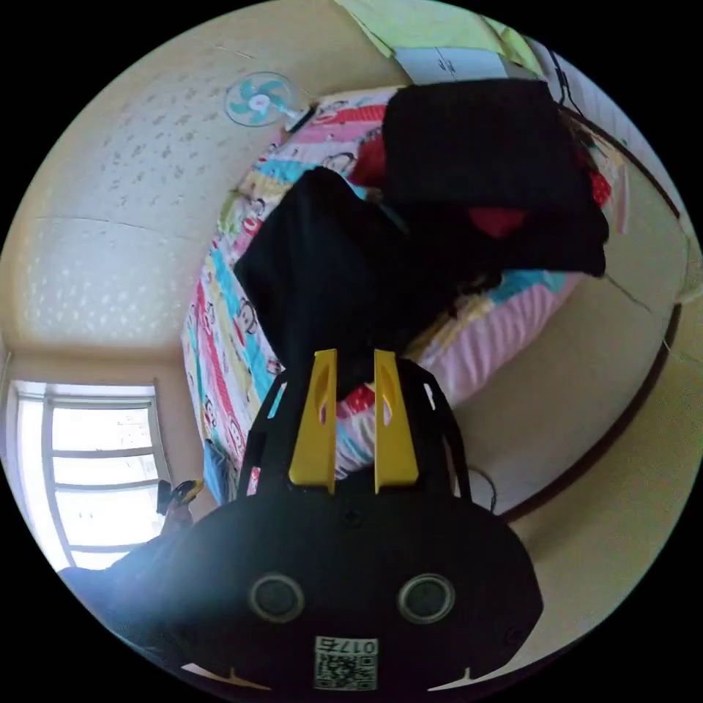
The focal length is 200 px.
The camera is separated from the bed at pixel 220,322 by 94.1 cm.
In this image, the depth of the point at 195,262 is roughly 119.0 cm.
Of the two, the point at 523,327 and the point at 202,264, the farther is the point at 202,264.
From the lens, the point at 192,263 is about 117.9 cm away.
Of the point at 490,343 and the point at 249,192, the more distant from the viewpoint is the point at 249,192.
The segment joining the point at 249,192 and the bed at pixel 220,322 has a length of 77.8 cm.
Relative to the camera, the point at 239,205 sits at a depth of 88.2 cm.
